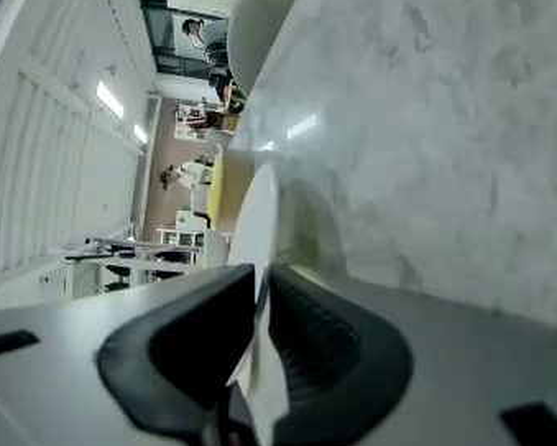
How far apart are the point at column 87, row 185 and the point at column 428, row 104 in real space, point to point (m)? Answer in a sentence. The 3D distance between the point at column 87, row 185 and the point at column 428, row 104 comes to 4.36 metres.
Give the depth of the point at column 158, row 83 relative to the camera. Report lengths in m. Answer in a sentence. The range from the camera to the point at column 158, row 83 is 4.07 metres.
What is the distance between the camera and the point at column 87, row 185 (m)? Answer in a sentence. From the lens, the point at column 87, row 185 is about 3.23 metres away.
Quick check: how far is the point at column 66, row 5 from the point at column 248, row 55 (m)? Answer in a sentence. The estimated distance from the point at column 248, row 55 to the point at column 66, row 5 is 3.14 metres.
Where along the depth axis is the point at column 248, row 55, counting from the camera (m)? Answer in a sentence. Judging by eye, the point at column 248, row 55 is 0.36 metres from the camera.
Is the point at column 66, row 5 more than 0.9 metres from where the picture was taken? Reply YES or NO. YES
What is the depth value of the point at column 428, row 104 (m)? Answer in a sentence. Seen from the camera, the point at column 428, row 104 lies at a depth of 0.07 metres.
